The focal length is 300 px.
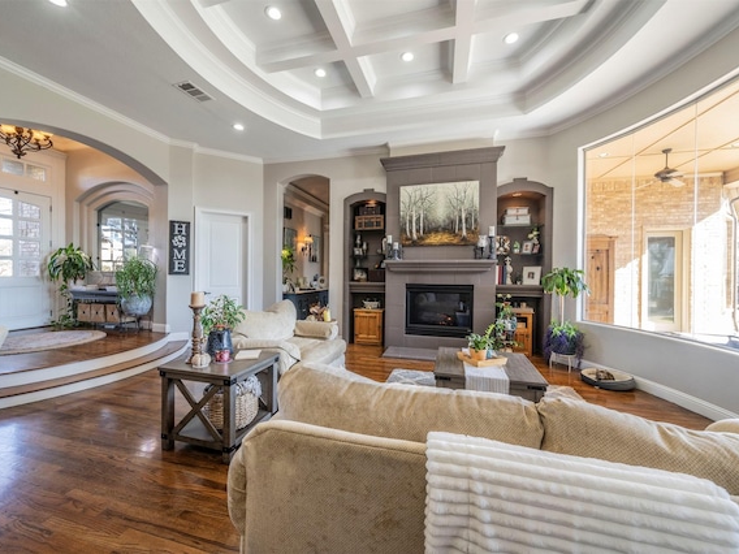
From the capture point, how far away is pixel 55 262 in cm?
561

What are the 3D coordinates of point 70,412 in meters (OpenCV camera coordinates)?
(-2.52, 1.15, 2.62)

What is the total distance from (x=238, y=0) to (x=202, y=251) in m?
3.67

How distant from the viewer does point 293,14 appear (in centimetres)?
295

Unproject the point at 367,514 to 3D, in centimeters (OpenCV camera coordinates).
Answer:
(0, 64, 81)

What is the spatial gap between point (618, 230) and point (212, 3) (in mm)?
5461

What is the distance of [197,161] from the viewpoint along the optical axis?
5231 millimetres

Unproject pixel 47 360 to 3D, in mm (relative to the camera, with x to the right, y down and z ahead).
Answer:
(-3415, 891, 3299)

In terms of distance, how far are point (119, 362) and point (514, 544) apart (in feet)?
14.5

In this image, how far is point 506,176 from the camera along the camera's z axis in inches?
184

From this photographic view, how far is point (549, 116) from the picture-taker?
3973mm

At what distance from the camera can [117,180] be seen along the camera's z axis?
18.6ft

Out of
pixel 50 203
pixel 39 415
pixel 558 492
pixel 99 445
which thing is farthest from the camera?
pixel 50 203

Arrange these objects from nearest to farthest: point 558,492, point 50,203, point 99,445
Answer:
point 558,492 < point 99,445 < point 50,203

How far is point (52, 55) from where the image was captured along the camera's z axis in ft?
9.84

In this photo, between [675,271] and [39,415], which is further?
[675,271]

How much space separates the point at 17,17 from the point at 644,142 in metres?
6.46

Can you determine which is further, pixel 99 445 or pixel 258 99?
pixel 258 99

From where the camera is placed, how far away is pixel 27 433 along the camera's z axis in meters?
2.29

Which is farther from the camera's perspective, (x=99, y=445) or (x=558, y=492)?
(x=99, y=445)

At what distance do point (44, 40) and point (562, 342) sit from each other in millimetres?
6261

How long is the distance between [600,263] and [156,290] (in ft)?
22.6

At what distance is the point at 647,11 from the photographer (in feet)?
7.94
